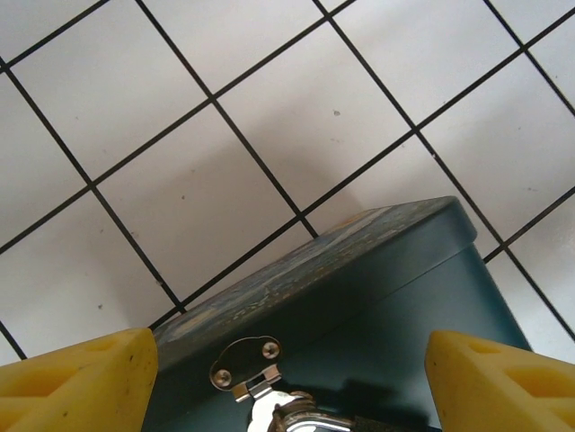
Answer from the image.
Judge whether the surface at column 79, row 88 lies more than 4 in away from the camera. -> yes
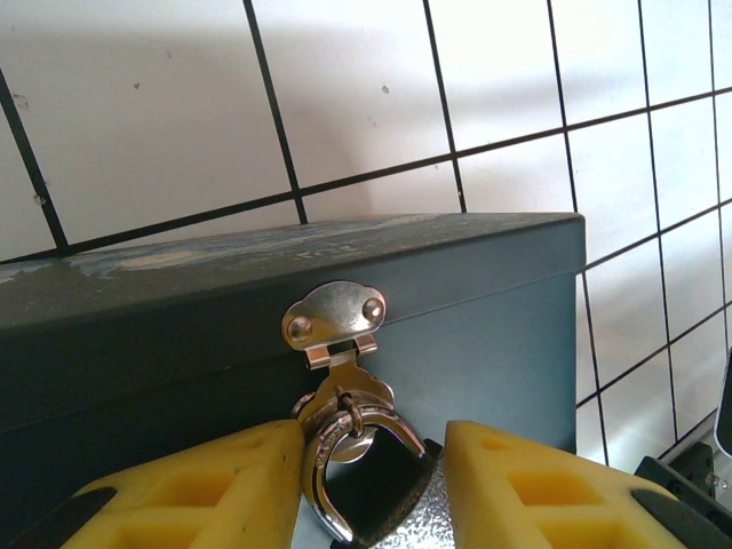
Judge whether the surface at column 396, row 41 lies more than 23 in away from the camera. -> no
